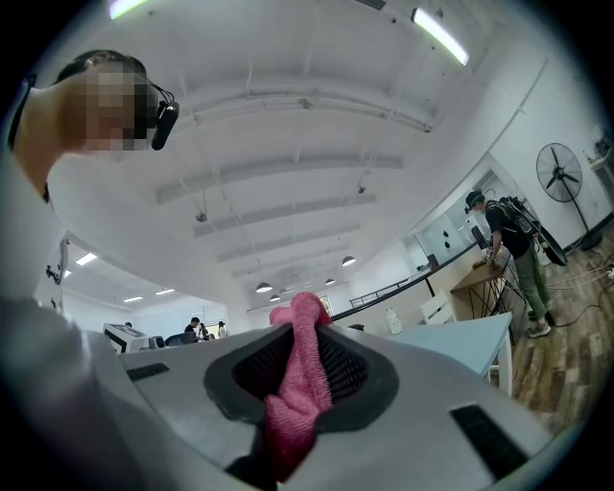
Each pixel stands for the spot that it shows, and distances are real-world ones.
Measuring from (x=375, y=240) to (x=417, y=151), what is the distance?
10.630 feet

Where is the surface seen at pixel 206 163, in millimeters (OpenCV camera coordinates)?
(-1648, -1430, 1896)

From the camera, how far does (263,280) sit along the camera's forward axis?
21.511 feet

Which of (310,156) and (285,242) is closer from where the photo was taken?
(310,156)

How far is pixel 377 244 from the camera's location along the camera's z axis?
5.053 m

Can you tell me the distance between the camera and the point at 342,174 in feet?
10.369

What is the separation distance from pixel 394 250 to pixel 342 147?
3.768 metres

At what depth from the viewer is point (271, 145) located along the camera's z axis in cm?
206.4

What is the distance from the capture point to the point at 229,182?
223.4cm

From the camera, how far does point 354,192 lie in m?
3.939

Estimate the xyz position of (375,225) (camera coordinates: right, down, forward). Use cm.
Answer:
(251.7, -87.8, 493.4)

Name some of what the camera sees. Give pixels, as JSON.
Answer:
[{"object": "pink terry cloth", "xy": [301, 389]}]

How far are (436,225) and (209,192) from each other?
6796 millimetres

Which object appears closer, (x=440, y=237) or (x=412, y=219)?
(x=412, y=219)

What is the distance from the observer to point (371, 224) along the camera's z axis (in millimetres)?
5108

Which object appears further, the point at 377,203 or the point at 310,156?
the point at 377,203

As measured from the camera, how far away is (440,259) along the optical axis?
4.149 meters

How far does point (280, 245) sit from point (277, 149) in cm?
320.0
